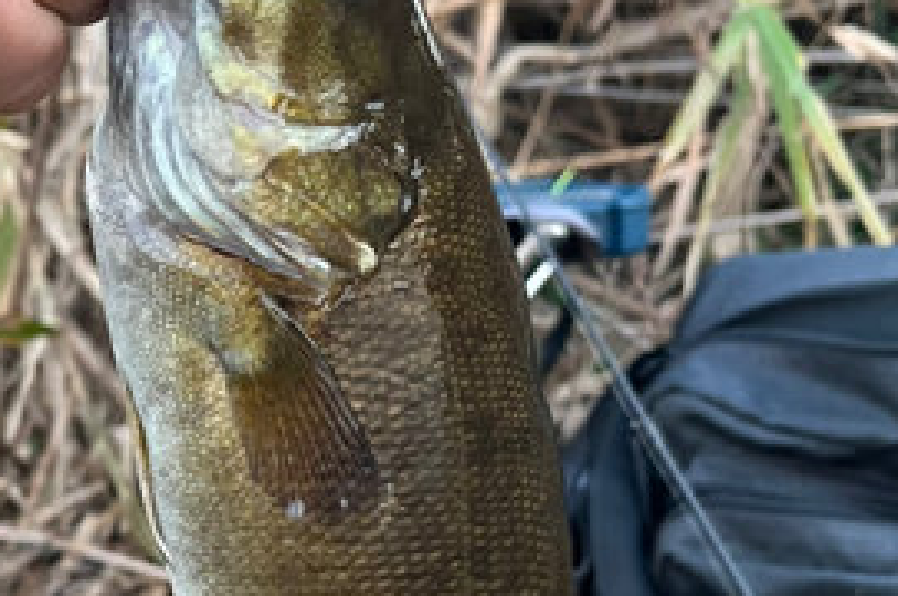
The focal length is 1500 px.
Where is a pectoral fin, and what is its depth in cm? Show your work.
Location: (296, 422)
Edges: (253, 322), (339, 514)
Size in the image = sqrt((339 - 253)^2 + (514 - 322)^2) = 210 px
Physical size: about 3.1 cm
Distance from the camera = focal length * physical size / size in the image = 1500 * 3.1 / 210 = 22.1 cm
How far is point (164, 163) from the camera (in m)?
0.21
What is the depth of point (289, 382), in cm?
21.8
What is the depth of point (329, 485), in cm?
22.2
